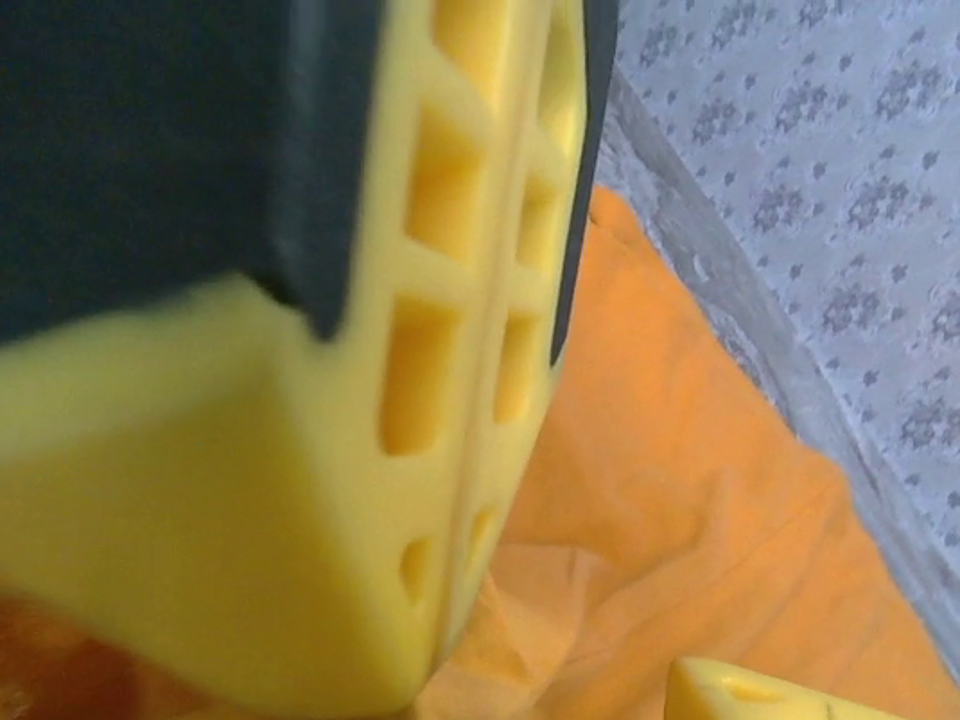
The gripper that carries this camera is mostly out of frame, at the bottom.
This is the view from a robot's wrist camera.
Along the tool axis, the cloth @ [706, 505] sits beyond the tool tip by 9 inches.
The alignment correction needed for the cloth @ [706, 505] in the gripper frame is 4 inches to the right and 4 inches down.
